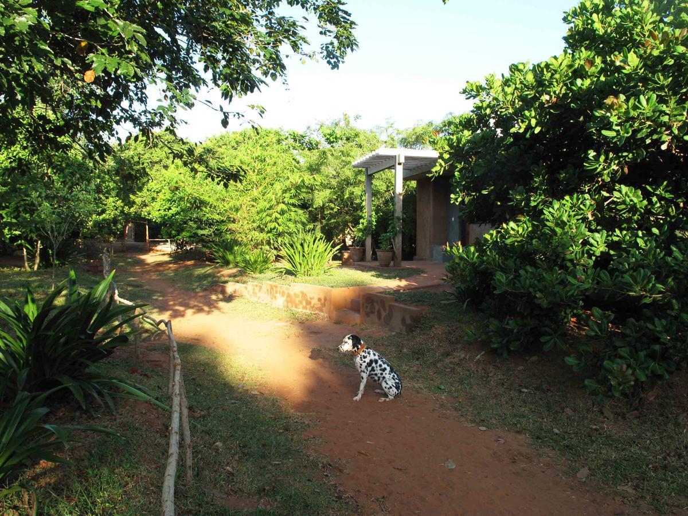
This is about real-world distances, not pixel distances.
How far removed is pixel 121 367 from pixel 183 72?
3.24 metres

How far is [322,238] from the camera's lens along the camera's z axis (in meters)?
15.0

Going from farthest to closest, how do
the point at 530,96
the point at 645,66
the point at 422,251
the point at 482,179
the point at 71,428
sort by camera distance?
the point at 422,251, the point at 482,179, the point at 530,96, the point at 645,66, the point at 71,428

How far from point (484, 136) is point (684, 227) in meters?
2.59

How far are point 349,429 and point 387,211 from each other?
13.4m

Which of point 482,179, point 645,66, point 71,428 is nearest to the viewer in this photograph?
point 71,428

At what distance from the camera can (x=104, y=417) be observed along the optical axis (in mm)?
3740

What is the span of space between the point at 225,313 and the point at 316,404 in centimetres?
557

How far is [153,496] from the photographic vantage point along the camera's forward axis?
3.00 metres

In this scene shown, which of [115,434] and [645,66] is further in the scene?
[645,66]

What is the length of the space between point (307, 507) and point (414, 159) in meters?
12.0

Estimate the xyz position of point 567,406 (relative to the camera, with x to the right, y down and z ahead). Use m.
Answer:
(2.17, 1.45, 4.93)

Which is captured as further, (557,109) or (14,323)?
(557,109)

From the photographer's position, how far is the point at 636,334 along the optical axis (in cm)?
446

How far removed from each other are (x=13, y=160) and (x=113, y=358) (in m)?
8.38

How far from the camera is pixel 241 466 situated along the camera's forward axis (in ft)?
11.8

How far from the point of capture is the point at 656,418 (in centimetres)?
443

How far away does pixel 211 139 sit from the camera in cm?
2630

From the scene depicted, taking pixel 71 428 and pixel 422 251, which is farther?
pixel 422 251

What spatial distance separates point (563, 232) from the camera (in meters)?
5.11

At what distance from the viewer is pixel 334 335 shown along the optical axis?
28.2 feet

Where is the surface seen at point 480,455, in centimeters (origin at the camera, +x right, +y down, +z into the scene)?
(112, 162, 417)

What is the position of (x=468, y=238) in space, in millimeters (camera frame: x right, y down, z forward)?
(3535, -547, 14430)
